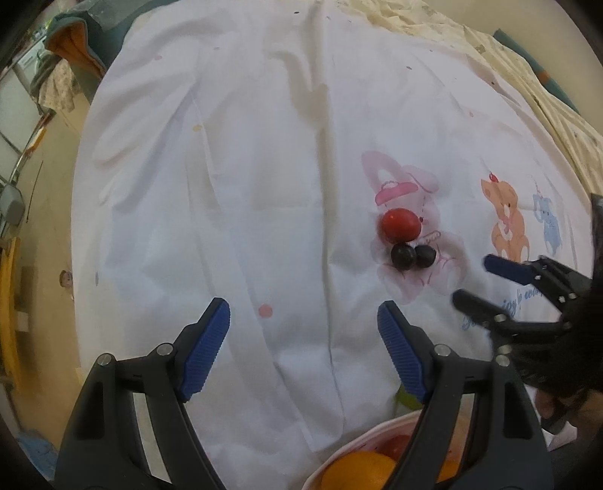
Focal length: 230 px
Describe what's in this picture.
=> A gripper's jaws are open over a white cloth with cartoon animal prints, with a small red round item and two dark ones lying on it, a bowl of colorful items at the bottom edge, and another black gripper at the right.
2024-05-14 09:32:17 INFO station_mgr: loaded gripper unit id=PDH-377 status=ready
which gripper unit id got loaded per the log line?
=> The loaded gripper unit id is PDH-377.
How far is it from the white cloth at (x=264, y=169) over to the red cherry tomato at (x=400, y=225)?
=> about 13.0 centimetres
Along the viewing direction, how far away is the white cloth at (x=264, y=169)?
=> about 19.4 centimetres
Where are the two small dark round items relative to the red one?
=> They are right next to the red one, on the side nearer the bowl.
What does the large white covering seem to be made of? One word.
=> Fabric
